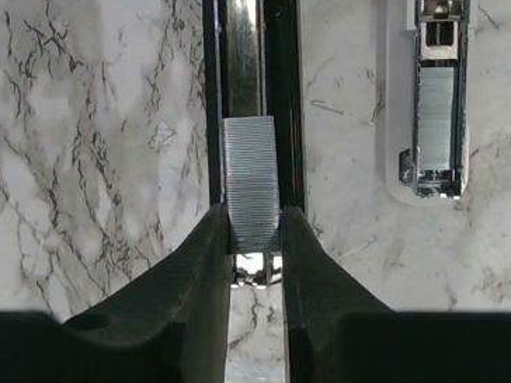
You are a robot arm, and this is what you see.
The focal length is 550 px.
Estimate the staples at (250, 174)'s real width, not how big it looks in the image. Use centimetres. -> About 1.3 cm.
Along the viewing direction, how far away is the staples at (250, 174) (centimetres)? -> Roughly 13.5 cm from the viewpoint.
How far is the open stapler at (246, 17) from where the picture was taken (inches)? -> It's roughly 6.9 in from the lens.
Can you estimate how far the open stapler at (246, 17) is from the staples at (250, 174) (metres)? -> Best guess: 0.062 m.
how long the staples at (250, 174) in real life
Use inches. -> It measures roughly 1.3 in.
